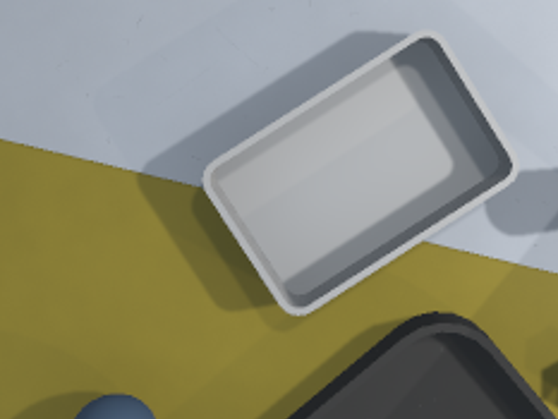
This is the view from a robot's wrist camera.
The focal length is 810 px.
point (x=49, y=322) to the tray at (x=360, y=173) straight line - 17 cm
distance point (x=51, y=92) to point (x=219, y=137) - 9 cm
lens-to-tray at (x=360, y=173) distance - 41 cm
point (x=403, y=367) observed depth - 42 cm
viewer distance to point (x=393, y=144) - 41 cm
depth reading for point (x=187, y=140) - 41 cm
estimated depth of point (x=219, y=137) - 41 cm
